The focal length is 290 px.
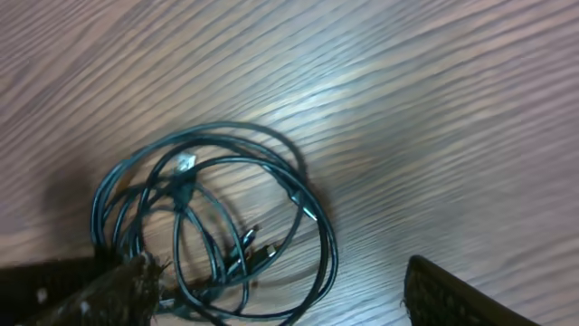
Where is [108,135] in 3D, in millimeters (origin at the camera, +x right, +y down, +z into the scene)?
(-148, -22, 241)

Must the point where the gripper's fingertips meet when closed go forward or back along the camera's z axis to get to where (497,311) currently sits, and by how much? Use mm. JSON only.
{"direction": "back", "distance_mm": 34}

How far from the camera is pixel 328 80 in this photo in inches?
8.07

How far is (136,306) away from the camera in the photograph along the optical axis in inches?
3.27

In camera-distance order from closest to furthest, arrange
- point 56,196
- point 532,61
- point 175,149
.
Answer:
1. point 532,61
2. point 175,149
3. point 56,196

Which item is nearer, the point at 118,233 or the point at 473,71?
the point at 473,71

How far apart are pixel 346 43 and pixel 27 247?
0.334 m

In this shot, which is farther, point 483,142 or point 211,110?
point 211,110

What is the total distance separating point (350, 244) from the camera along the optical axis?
0.217m

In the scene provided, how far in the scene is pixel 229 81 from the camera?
218mm

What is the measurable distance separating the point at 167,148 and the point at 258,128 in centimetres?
7.6

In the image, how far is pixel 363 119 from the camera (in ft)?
0.670

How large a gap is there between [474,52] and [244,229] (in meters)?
0.202

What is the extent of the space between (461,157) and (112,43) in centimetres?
27.3

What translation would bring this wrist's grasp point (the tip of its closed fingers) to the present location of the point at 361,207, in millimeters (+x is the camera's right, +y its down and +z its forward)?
(54, -2, 117)

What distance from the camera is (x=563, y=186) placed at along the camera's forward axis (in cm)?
18.7

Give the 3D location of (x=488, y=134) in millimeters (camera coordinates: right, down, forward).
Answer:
(132, -18, 191)

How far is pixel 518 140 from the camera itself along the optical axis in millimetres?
188

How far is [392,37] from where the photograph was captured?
7.65 inches

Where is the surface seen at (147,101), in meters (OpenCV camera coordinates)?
(-0.110, -0.047, 0.231)

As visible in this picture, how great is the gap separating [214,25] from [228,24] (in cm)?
1.1

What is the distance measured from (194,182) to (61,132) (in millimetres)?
128

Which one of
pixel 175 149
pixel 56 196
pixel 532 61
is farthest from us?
pixel 56 196

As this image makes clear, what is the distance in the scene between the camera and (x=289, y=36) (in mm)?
206

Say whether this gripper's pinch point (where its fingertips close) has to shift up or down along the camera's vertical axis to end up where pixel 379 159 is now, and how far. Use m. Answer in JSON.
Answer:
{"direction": "up", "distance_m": 0.036}

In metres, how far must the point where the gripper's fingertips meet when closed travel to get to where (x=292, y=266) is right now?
0.140

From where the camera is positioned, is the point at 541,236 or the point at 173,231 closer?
the point at 541,236
